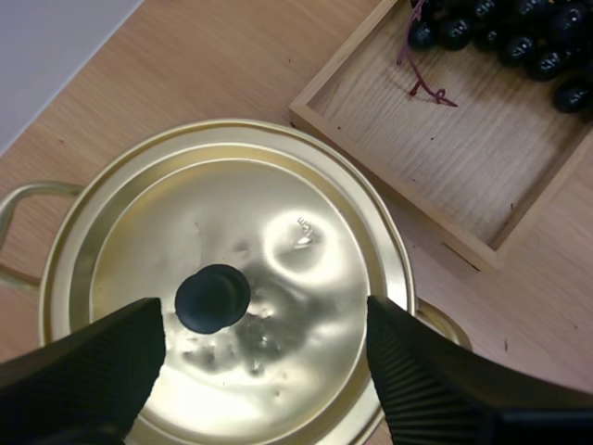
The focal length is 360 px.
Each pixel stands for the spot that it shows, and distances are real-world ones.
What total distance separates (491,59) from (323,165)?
0.159 metres

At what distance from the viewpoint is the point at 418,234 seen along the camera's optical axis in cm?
23.6

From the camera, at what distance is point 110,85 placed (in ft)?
0.850

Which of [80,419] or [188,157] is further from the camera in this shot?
[188,157]

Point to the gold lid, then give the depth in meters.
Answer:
(297, 241), 0.168 meters

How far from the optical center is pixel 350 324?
6.39 inches

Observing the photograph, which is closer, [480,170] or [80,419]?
[80,419]

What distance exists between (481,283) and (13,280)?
0.256 m

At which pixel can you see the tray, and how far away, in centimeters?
[435, 157], 23.4 centimeters

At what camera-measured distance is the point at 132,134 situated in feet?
0.833

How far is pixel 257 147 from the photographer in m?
0.173

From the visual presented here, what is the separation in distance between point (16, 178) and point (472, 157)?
31.4cm

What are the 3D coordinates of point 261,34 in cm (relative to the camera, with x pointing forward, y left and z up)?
(25.9, 3.0, 13.5)

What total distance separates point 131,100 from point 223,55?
7.4 centimetres

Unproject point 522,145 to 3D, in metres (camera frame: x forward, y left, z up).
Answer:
(0.232, -0.142, 0.050)

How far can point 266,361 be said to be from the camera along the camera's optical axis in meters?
0.158

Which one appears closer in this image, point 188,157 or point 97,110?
point 188,157

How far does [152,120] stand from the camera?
254 millimetres

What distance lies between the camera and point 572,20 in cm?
19.6
